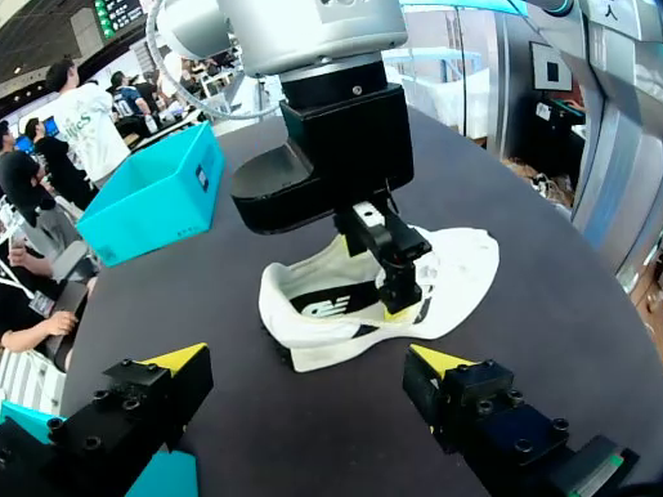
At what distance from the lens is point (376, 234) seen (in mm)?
149

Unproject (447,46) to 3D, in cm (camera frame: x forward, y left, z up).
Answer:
(276.2, -168.0, 276.1)

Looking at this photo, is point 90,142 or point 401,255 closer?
point 401,255

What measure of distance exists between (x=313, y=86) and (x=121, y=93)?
3.576 metres

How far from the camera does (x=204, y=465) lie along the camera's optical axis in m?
0.205

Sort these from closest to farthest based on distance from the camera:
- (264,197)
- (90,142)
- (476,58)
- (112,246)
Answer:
1. (264,197)
2. (112,246)
3. (90,142)
4. (476,58)

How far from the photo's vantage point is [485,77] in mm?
1710

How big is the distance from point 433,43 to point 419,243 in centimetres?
428.0

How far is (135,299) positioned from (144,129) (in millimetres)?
2033

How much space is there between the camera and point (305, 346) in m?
0.266

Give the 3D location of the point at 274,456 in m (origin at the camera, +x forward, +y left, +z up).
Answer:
(0.214, 0.053, -0.213)

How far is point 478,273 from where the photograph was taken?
10.45 inches

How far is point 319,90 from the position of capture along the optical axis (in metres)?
0.120

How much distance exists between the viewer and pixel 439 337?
0.927 feet

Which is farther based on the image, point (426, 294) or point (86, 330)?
point (86, 330)

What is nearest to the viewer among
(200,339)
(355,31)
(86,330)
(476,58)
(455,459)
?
(355,31)

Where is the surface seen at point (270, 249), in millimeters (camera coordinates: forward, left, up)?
(436, 98, -1)

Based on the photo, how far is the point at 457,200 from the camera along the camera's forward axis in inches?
17.39

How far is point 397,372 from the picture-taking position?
265mm

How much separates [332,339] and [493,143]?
2.180 metres

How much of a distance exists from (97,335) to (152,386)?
49.8 centimetres

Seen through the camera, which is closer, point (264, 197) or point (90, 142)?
point (264, 197)

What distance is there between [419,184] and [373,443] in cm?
43.1
